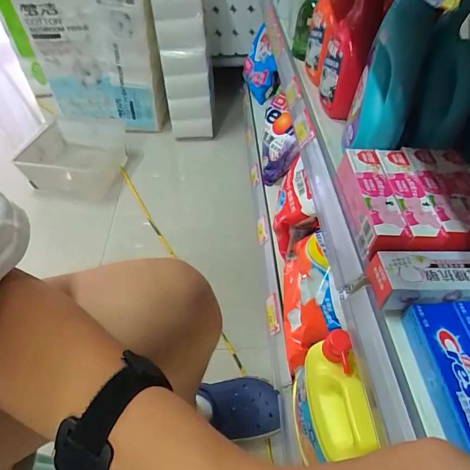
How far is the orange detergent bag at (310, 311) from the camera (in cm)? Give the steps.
Opposite edges: (319, 231), (292, 375)
Real size ≈ 27.6 cm
Size in the image = √((319 - 292)² + (375 - 231)²) = 147 px
Focal length ≈ 350 px
Distance = focal length × real size / size in the image = 350 × 27.6 / 147 = 65.7 cm
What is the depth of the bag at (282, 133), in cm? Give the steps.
Opposite edges: (279, 92), (279, 180)
Real size ≈ 24.5 cm
Size in the image = 180 - 92 = 88 px
Distance = focal length × real size / size in the image = 350 × 24.5 / 88 = 97.4 cm
